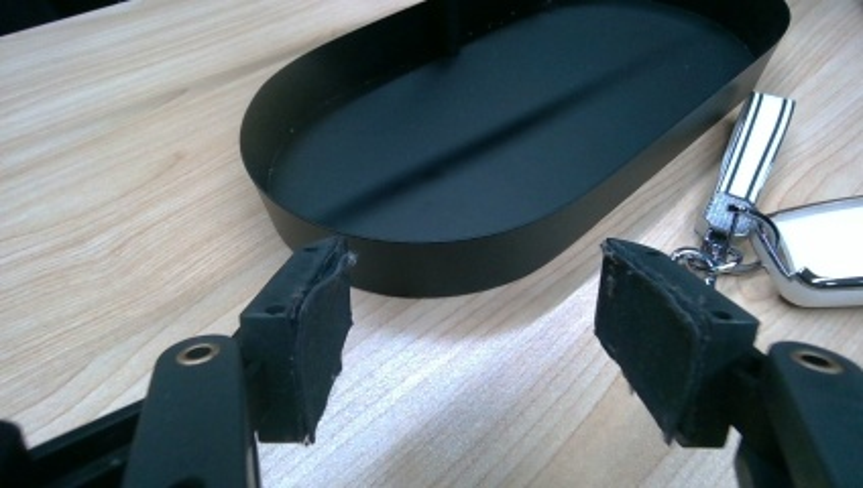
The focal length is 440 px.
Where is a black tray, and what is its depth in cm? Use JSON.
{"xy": [428, 261], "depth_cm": 14.0}
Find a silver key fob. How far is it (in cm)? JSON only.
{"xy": [825, 253], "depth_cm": 14.6}
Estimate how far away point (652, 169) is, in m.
0.182
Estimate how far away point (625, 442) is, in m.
0.123
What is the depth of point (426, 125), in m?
0.219
